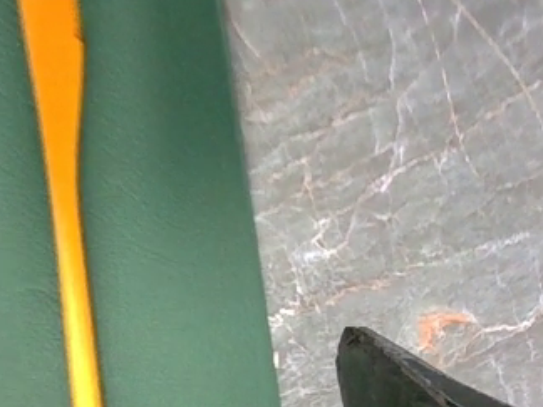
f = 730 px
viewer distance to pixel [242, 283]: 219 millimeters
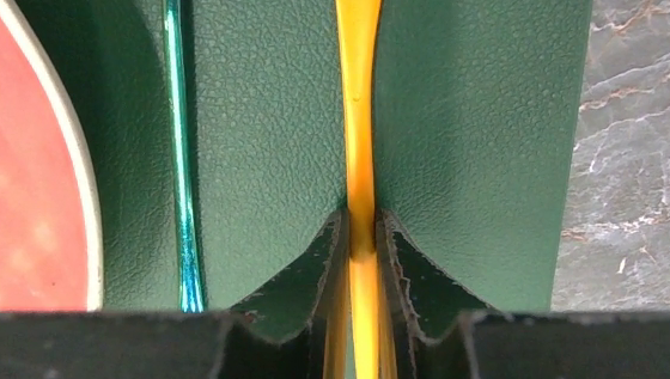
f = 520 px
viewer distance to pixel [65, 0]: 131 millimeters
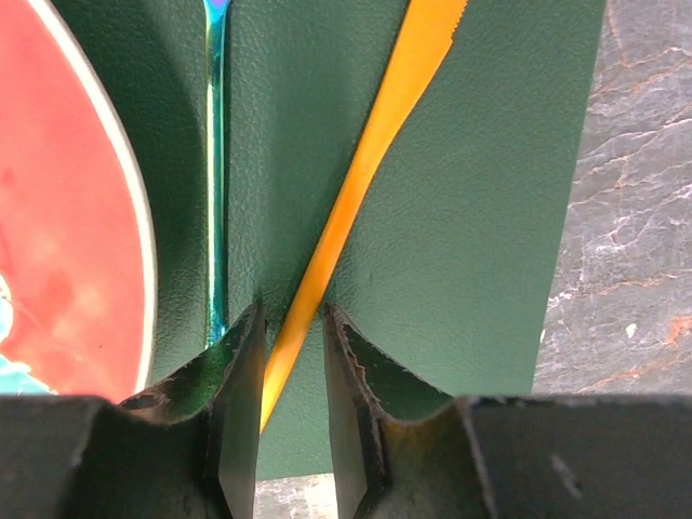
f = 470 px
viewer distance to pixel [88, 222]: 107 millimeters
